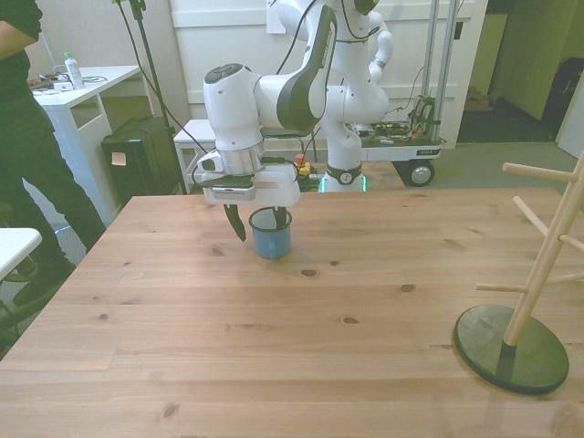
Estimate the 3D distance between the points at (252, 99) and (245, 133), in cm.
5.9
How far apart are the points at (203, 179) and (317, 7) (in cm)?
39.0
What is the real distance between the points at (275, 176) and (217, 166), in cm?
11.0
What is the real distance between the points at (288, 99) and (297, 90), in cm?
2.1
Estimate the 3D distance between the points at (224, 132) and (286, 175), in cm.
13.1
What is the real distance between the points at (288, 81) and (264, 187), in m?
0.194
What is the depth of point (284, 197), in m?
0.678
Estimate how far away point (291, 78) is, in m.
0.621
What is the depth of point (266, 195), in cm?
68.9
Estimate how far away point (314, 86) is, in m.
0.616
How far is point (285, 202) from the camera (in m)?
0.682
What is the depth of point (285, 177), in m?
0.654
